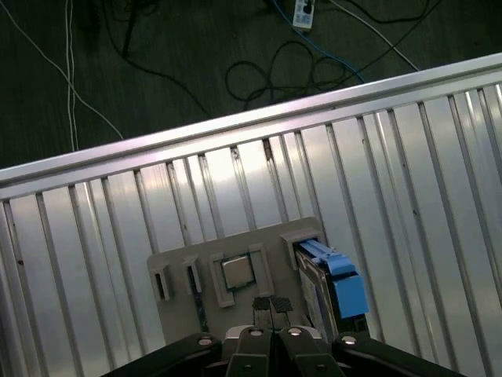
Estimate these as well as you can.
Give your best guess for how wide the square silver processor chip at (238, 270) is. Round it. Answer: 3 cm.
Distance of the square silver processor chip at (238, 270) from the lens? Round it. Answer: 36 cm.
